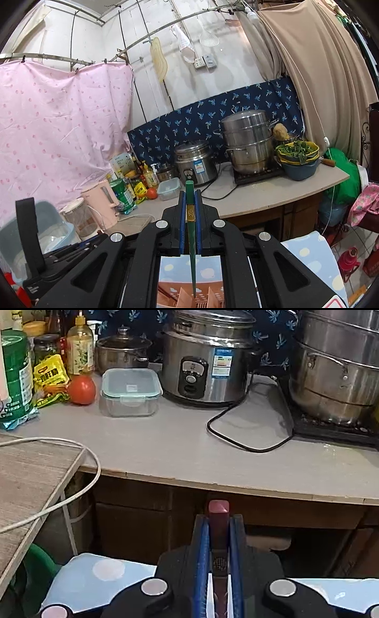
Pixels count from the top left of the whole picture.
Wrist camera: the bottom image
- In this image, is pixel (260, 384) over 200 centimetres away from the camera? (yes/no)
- No
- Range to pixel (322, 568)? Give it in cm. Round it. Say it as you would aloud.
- Ninety-nine centimetres
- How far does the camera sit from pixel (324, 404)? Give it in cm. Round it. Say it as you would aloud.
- Seventy-four centimetres
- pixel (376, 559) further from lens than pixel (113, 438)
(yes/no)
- Yes
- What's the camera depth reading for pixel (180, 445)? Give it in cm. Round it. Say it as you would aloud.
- Seventy centimetres
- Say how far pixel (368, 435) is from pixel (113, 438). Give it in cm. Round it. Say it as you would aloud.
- Sixty-three centimetres
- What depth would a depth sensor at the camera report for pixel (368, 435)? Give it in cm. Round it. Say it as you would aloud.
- Seventy-five centimetres
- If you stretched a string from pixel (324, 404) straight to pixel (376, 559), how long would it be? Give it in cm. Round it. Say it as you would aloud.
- Fifty-three centimetres
